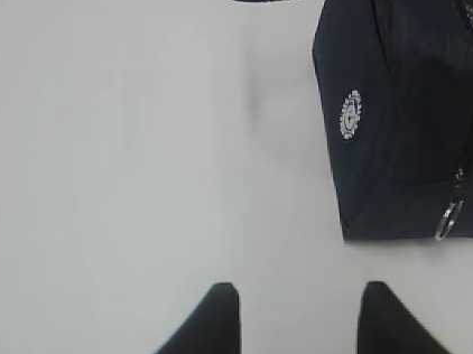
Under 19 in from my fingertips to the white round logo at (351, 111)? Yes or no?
yes

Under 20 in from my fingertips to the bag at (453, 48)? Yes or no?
yes

